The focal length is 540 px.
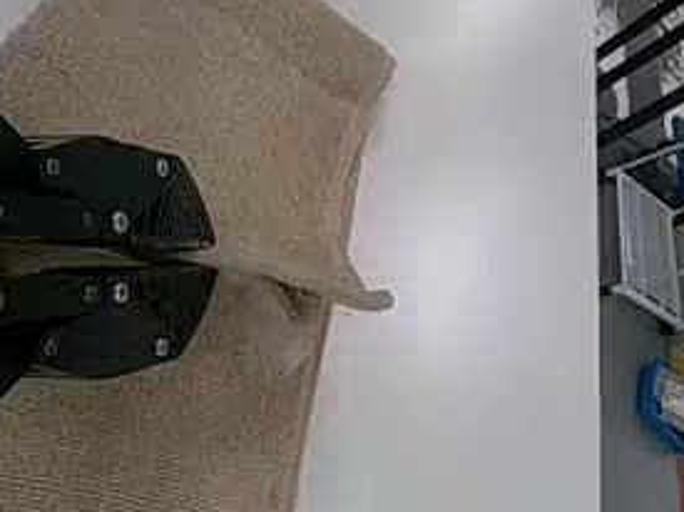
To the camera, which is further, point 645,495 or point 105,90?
point 645,495

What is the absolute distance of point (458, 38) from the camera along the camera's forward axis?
474mm

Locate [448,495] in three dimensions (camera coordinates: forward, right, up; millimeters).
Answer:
(316, 64, -143)

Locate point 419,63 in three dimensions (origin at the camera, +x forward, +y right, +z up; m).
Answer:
(0.434, 0.063, 0.157)

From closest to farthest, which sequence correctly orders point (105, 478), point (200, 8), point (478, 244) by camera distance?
1. point (105, 478)
2. point (200, 8)
3. point (478, 244)

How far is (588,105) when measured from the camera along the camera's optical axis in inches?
22.04

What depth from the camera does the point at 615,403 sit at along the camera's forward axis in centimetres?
172.2

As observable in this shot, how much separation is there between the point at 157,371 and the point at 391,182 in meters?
0.198

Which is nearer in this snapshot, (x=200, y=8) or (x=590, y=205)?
(x=200, y=8)

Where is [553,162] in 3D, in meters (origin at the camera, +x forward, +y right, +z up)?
(0.489, 0.199, 0.088)

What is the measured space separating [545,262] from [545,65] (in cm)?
23.3

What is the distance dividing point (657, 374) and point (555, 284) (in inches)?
66.75

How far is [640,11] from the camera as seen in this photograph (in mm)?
3062

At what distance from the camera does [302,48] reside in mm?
335

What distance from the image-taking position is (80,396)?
0.764 feet

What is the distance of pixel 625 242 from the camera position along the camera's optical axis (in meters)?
1.942

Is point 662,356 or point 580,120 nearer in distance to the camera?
point 580,120

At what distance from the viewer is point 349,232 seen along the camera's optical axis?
0.333m

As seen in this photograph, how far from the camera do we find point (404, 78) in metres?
0.418

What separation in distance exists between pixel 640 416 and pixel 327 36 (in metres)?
1.900

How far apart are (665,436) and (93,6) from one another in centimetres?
204.6

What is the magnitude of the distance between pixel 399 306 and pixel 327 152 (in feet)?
0.348

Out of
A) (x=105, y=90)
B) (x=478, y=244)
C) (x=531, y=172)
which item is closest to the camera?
(x=105, y=90)
